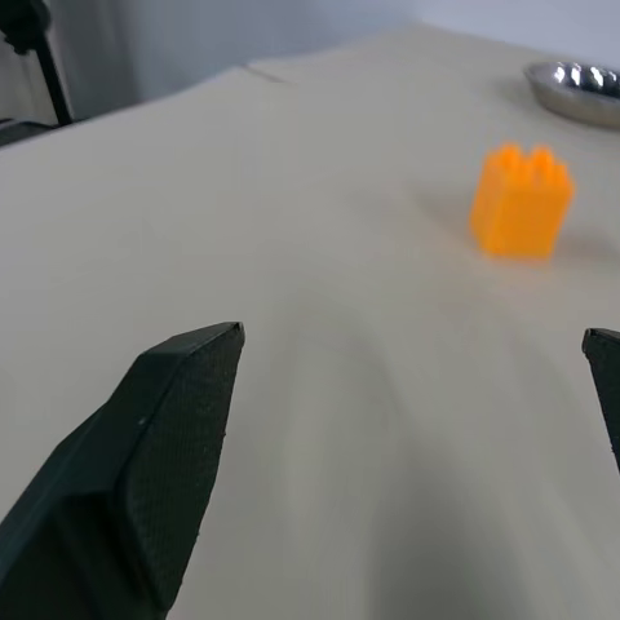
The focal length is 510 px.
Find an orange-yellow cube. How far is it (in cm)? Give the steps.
Location: (522, 202)
Opposite edges: (508, 257), (535, 147)
Size in pixels = sqrt((535 - 508)^2 + (257 - 147)^2) = 113 px
Actual size: about 5.3 cm
Distance from the camera = focal length * actual size / size in pixels = 510 * 5.3 / 113 = 23.9 cm
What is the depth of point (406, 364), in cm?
17.1
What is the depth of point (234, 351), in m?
0.099
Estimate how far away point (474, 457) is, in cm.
14.4
